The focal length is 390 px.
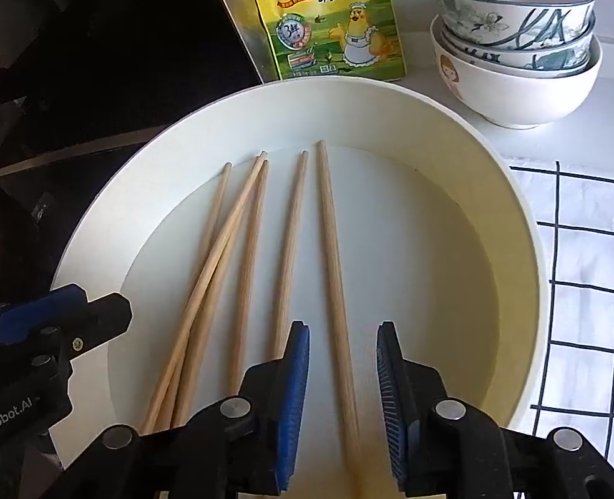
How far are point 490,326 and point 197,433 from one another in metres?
0.161

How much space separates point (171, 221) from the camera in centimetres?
29.3

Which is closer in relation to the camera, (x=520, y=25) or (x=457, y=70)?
(x=520, y=25)

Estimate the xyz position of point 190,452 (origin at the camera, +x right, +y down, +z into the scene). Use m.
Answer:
(-0.023, 0.039, 0.065)

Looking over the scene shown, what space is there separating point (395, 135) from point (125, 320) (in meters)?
0.191

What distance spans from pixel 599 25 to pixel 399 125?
0.827 feet

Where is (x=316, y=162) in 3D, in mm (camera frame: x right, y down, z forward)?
(6, -63, 274)

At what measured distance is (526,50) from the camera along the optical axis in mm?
183

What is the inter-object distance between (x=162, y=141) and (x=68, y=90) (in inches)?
10.02

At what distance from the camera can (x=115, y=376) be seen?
0.237 meters

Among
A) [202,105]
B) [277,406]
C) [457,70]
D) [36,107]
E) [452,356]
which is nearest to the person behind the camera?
[277,406]

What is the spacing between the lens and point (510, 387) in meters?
0.129

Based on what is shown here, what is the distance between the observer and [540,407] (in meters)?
0.169

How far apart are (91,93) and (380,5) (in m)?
0.339

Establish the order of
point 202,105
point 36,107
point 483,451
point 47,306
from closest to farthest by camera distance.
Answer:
1. point 483,451
2. point 47,306
3. point 202,105
4. point 36,107

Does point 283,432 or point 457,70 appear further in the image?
point 457,70

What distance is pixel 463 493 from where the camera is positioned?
5.1 centimetres

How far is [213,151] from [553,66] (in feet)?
0.827

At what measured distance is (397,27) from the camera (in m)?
0.303

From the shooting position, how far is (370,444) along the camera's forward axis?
170 mm

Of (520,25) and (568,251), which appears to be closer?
(520,25)

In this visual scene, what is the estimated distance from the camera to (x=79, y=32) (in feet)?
0.993

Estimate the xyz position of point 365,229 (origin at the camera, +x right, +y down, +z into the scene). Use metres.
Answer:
(0.036, -0.012, 0.234)
